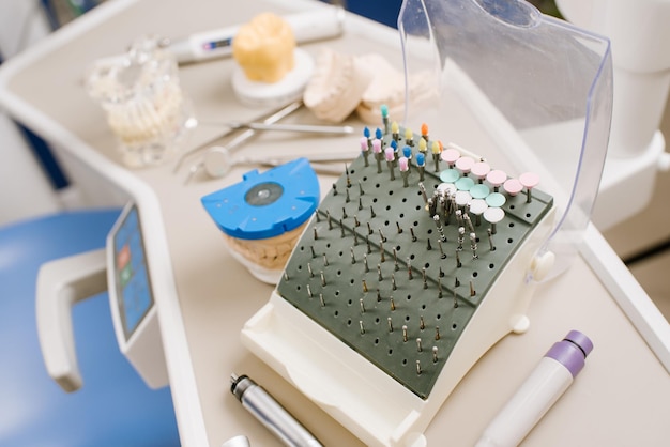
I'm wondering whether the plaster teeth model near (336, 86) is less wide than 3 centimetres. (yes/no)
No.

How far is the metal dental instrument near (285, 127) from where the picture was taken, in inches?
Approximately 35.3 inches.

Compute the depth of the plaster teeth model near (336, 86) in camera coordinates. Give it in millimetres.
Approximately 881 millimetres.

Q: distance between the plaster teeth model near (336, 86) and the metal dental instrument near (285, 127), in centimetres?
Approximately 5.7 centimetres.

